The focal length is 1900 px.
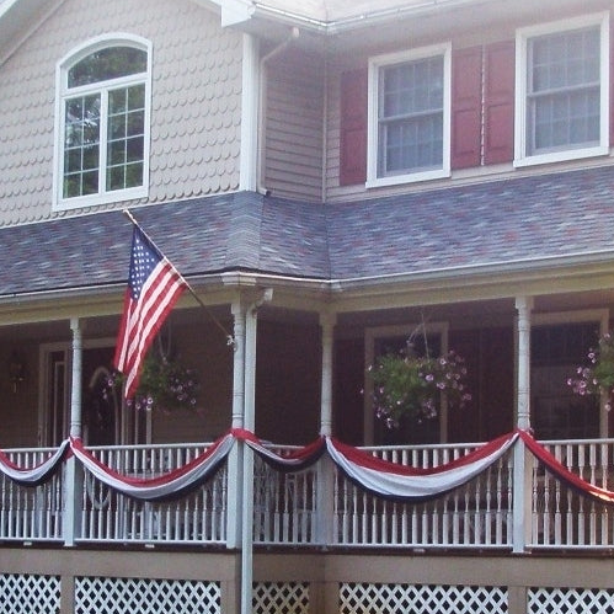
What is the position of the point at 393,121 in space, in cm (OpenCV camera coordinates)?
(93, -200, 2047)

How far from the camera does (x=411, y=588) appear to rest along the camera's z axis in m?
17.5

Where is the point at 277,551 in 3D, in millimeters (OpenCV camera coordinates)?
(-283, 2342, 18123)

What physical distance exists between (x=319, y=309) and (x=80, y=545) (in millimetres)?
3589

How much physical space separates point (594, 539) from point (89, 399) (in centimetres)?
870

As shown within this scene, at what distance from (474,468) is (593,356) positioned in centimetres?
158

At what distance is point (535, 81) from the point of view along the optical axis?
19.3 meters

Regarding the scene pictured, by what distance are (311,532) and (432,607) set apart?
1.63m

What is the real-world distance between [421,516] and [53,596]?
4141 millimetres

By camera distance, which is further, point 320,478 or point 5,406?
point 5,406

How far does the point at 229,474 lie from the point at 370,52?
209 inches

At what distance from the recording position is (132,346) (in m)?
17.1

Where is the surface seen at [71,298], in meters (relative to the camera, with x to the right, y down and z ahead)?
(-2.36, -0.09, 19.17)

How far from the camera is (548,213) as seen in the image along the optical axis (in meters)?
17.8

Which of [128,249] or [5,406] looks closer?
[128,249]

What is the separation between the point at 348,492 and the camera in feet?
60.0

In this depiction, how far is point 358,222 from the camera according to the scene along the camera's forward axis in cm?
1968

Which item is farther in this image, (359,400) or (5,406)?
(5,406)

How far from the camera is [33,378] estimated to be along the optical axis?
23.9 meters

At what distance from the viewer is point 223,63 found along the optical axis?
20.5 metres

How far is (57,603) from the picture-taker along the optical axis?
63.7 feet
